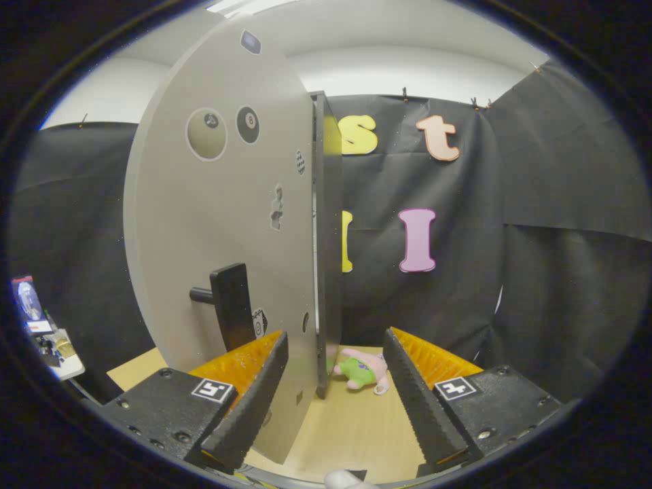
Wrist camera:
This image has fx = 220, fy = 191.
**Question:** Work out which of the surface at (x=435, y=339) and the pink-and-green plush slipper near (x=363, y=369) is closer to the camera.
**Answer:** The pink-and-green plush slipper near (x=363, y=369), I think.

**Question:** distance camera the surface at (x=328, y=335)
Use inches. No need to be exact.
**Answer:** It's about 20 in away.

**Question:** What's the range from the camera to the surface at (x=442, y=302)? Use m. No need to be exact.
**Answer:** 0.90 m or so.

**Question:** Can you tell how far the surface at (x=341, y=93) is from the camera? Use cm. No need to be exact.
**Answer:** The camera is 89 cm from the surface at (x=341, y=93).

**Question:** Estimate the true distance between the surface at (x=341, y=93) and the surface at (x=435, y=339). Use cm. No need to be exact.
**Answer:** It comes to 151 cm.

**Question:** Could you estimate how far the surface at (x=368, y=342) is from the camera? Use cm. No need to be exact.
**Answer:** Depth: 97 cm.

